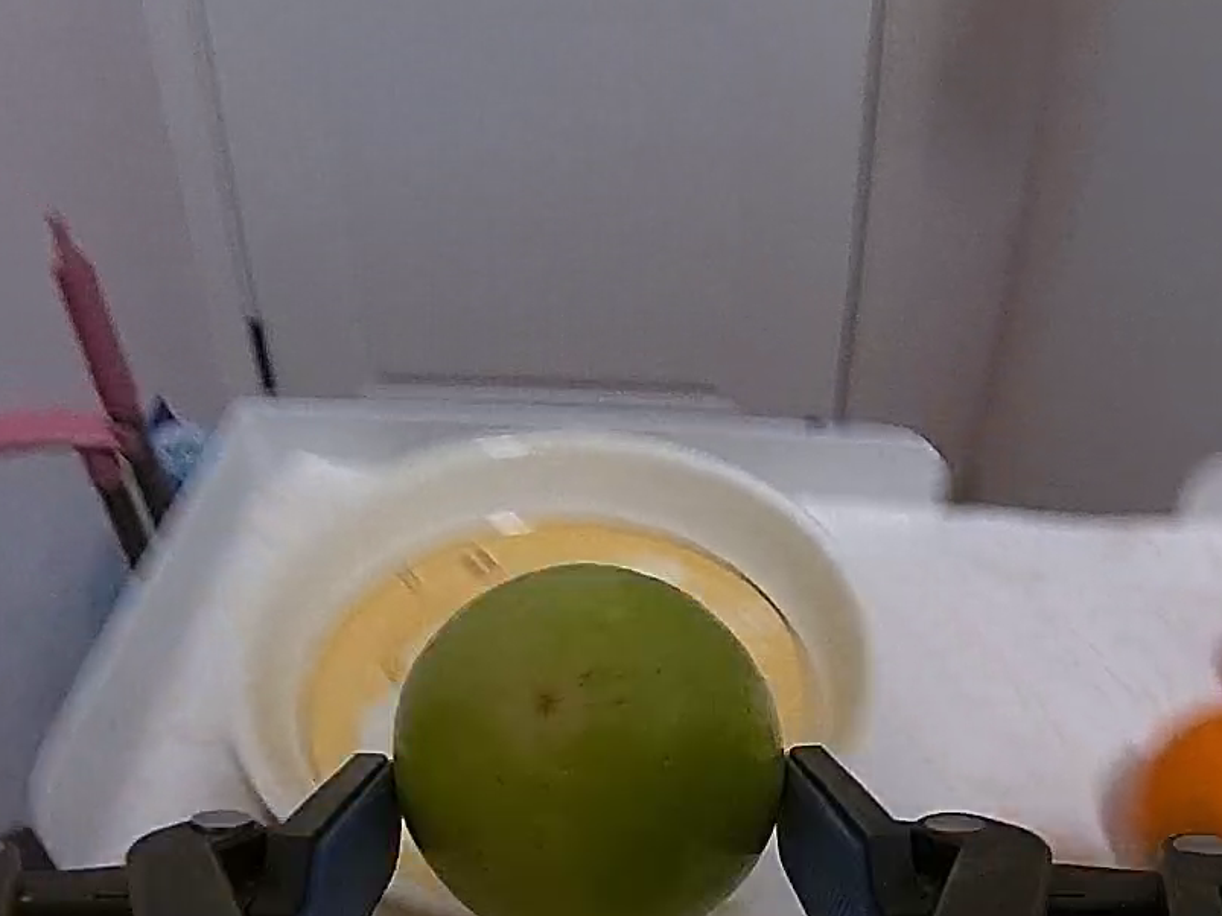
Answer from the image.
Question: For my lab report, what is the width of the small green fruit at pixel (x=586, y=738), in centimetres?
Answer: 4.8

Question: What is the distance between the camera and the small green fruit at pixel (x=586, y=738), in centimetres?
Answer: 13.0

